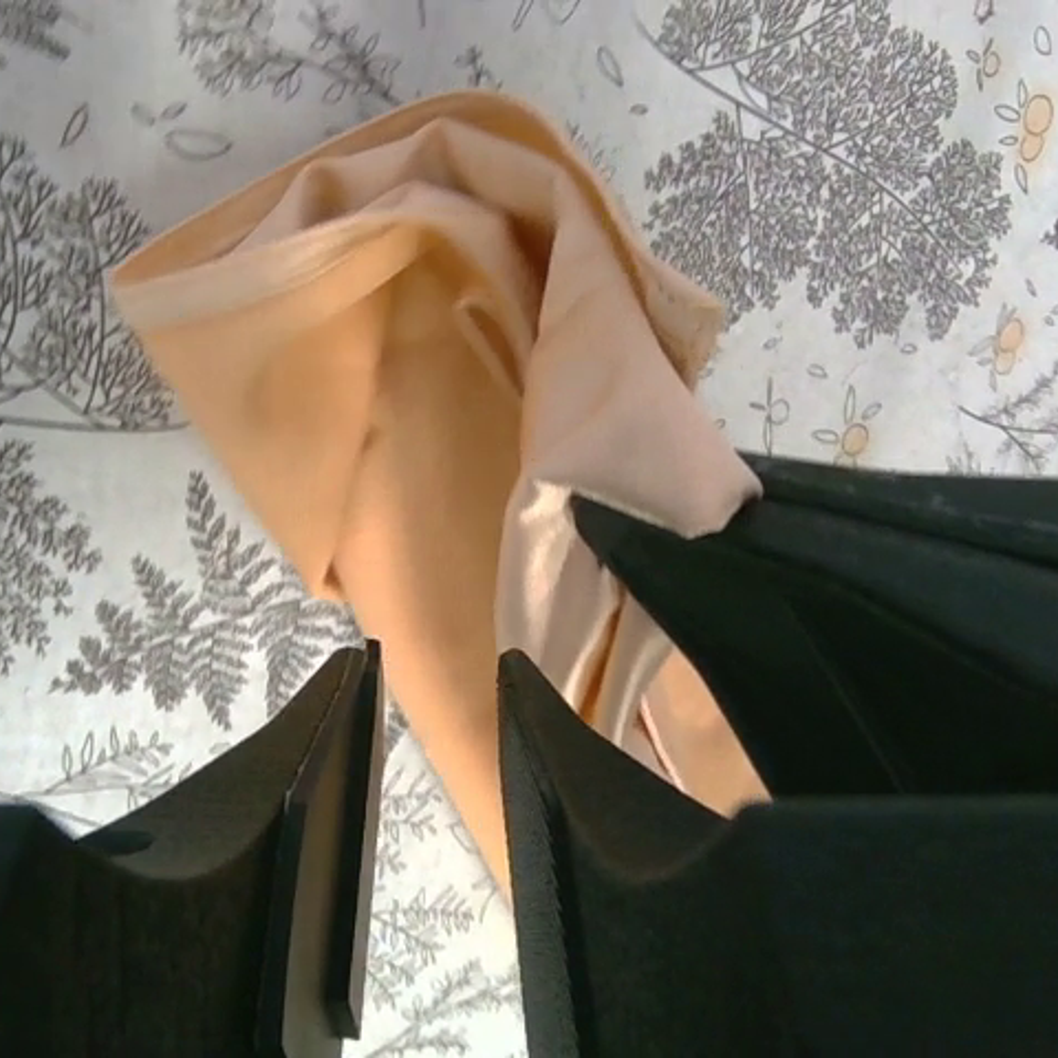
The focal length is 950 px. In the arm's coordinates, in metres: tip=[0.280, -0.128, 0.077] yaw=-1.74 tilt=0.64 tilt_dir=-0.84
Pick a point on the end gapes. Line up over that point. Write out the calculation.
End gapes: pixel (457, 331)
Spot straight below the gripper: (345, 561)
Gap right in the image ≈ 0.018 m
Gap up in the image ≈ 0.046 m
Image right, in the arm's axes = (cos(yaw), sin(yaw)) = (cos(-1.74), sin(-1.74)) = (-0.168, -0.986)
Image up, in the arm's axes = (-sin(yaw), cos(yaw)) = (0.986, -0.168)
Move = gap right × image right + gap up × image up = 0.018 × (-0.168, -0.986) + 0.046 × (0.986, -0.168) = (0.042, -0.025) m
Goal = tip + move = (0.280, -0.128) + (0.042, -0.025) = (0.322, -0.153) m
Distance to move = √(0.042² + (-0.025)²) = 0.049 m
Already lined up (within 0.02 m)? 0.049 ≥ 0.02, so no
